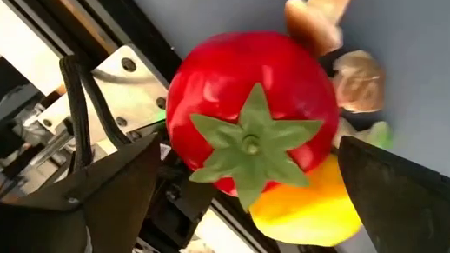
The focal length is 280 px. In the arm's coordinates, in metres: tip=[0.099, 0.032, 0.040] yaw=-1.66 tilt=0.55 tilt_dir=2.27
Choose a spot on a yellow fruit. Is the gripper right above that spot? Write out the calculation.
Yellow fruit: pixel (308, 199)
Spot straight below the gripper: (278, 66)
Error right in the image: about 0.033 m
Error up in the image: about -0.041 m
Image right, in the arm's axes = (cos(yaw), sin(yaw)) = (cos(-1.66), sin(-1.66)) = (-0.089, -0.996)
Image up, in the arm's axes = (-sin(yaw), cos(yaw)) = (0.996, -0.089)
Move = error right * image right + error up * image up = 0.033 * (-0.089, -0.996) + (-0.041) * (0.996, -0.089) = (-0.044, -0.029) m
New position = tip + move = (0.099, 0.032) + (-0.044, -0.029) = (0.055, 0.003) m
Length of the move = sqrt((-0.044)^2 + (-0.029)^2) = 0.053 m
Lined up (within 0.02 m)? 0.053 >= 0.02, so no
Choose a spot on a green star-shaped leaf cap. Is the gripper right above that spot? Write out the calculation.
Green star-shaped leaf cap: pixel (251, 146)
Spot straight below the gripper: (278, 66)
Error right in the image: about 0.006 m, ignoring height (the point only appears left of the landing spot because of the viewpoint)
Error up in the image: about 0.011 m, ignoring height (the point only appears below the landing spot because of the viewpoint)
Image right, in the arm's axes = (cos(yaw), sin(yaw)) = (cos(-1.66), sin(-1.66)) = (-0.089, -0.996)
Image up, in the arm's axes = (-sin(yaw), cos(yaw)) = (0.996, -0.089)
Move = error right * image right + error up * image up = 0.006 * (-0.089, -0.996) + 0.011 * (0.996, -0.089) = (0.010, -0.007) m
New position = tip + move = (0.099, 0.032) + (0.010, -0.007) = (0.109, 0.025) m
Length of the move = sqrt(0.010^2 + (-0.007)^2) = 0.012 m
Lined up (within 0.02 m)? 0.012 < 0.02, so yes
